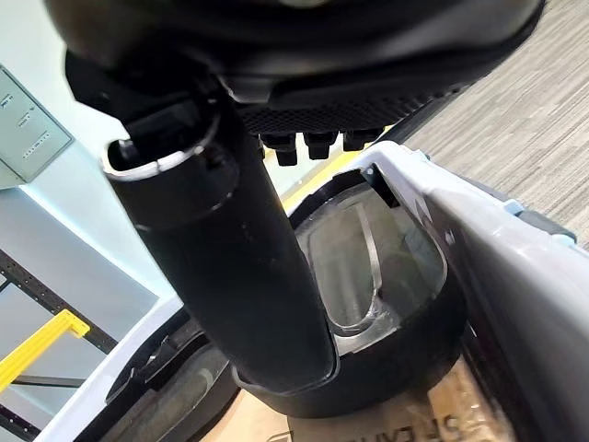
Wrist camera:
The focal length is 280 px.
<question>In three-dimensional space, how far apart are the spot at pixel x=579, y=224 and the spot at pixel x=560, y=129 (inches)? Use a full sentence.</question>
<answer>The spot at pixel x=579, y=224 and the spot at pixel x=560, y=129 are 23.1 inches apart.</answer>
<question>How do the spot at pixel x=259, y=51 and the spot at pixel x=287, y=332 compare, which is closer to the camera? Use a full sentence.</question>
<answer>Measured from the camera, the closer of the spot at pixel x=259, y=51 and the spot at pixel x=287, y=332 is the spot at pixel x=259, y=51.</answer>
<question>Of the spot at pixel x=560, y=129 and the spot at pixel x=261, y=284, which has the smaller depth? Use a full sentence.</question>
<answer>Between the spot at pixel x=560, y=129 and the spot at pixel x=261, y=284, the one that comes first in depth is the spot at pixel x=261, y=284.</answer>
<question>11 inches — is the spot at pixel x=579, y=224 closer than that to the camera? Return a boolean.</question>
<answer>False</answer>
<question>what is the distance from camera to the spot at pixel x=519, y=255 minus the distance to the spot at pixel x=381, y=110
I need it in inches. Use a full sentence.</question>
<answer>The depth of the spot at pixel x=519, y=255 minus the depth of the spot at pixel x=381, y=110 comes out to 1.9 inches.</answer>
<question>need distance the spot at pixel x=287, y=332 to the spot at pixel x=261, y=284
I need it in inches. Use a full sentence.</question>
<answer>Between the spot at pixel x=287, y=332 and the spot at pixel x=261, y=284, the distance is 0.8 inches.</answer>
